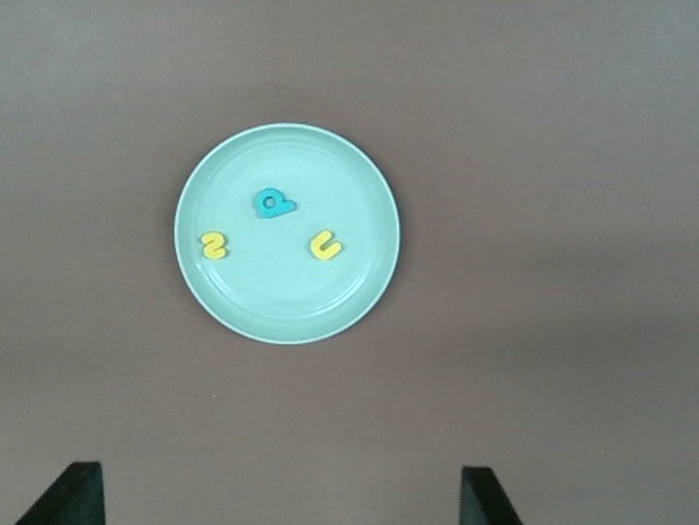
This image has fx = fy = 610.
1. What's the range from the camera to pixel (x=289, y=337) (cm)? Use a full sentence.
The depth of pixel (x=289, y=337) is 56.5 centimetres.
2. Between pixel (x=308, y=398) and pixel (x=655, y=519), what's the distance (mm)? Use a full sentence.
The segment joining pixel (x=308, y=398) and pixel (x=655, y=519) has a length of 386 millimetres.
